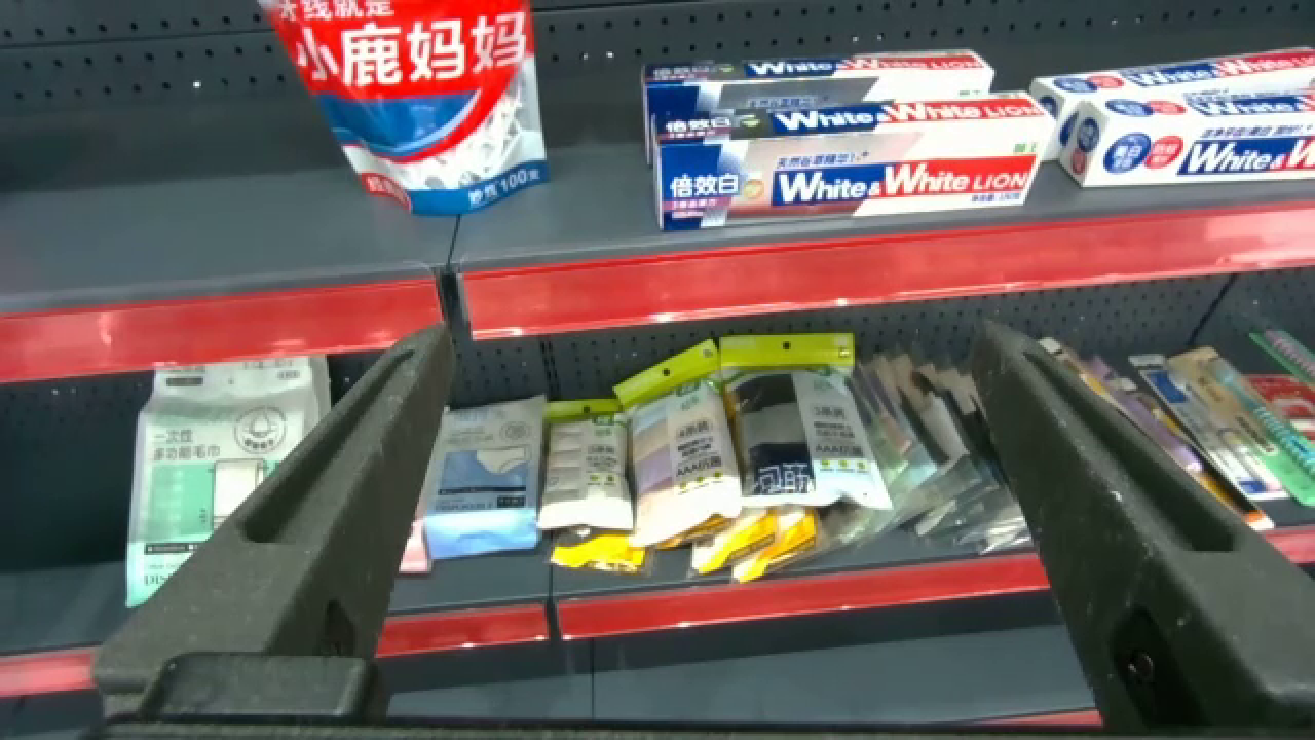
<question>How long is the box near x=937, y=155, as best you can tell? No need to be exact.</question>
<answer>around 9 inches</answer>
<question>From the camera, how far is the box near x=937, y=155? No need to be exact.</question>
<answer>Looks like 15 inches.</answer>
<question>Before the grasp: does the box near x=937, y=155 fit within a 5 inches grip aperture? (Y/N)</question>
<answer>Y</answer>
